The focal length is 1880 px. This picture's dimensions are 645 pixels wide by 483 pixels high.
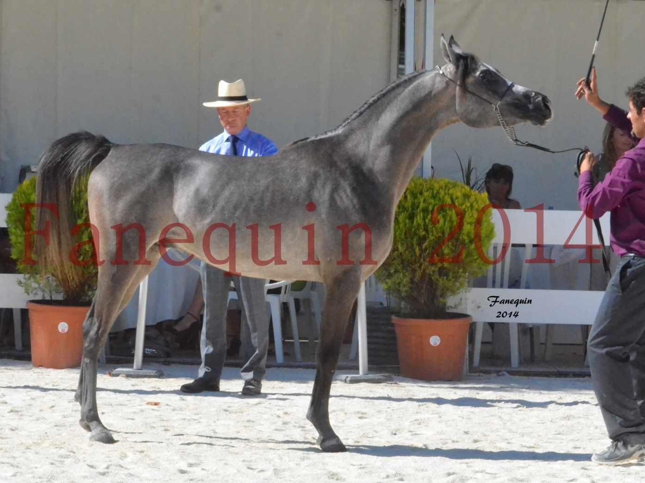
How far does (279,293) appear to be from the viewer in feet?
49.8

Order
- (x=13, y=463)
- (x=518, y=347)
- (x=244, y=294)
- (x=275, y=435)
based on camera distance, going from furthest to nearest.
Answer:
(x=518, y=347)
(x=244, y=294)
(x=275, y=435)
(x=13, y=463)

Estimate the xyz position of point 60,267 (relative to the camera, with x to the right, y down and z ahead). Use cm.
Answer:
(-155, 15, 1114)

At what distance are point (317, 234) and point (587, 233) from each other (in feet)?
17.5

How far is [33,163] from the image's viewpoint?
17.8 metres

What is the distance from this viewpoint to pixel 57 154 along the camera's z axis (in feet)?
33.8

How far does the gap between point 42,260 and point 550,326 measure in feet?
20.2

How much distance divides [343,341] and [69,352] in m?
4.06

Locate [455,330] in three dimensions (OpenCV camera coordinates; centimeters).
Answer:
(98, 66, 1378)

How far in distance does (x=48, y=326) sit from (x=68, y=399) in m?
2.42

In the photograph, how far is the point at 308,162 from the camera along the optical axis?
32.3 ft

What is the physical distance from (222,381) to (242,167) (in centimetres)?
366

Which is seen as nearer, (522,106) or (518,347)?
(522,106)

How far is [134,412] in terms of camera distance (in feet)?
36.1

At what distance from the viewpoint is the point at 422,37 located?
53.6ft

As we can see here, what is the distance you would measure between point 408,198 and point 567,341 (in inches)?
166

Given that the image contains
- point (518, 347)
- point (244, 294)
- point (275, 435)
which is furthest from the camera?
point (518, 347)

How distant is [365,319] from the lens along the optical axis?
1353cm

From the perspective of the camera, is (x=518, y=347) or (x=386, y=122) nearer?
(x=386, y=122)

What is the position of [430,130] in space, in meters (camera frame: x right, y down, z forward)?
(0.57, -0.59, 9.95)

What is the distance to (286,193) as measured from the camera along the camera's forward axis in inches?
381

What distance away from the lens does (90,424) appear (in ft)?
31.6

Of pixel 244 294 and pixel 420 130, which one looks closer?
pixel 420 130
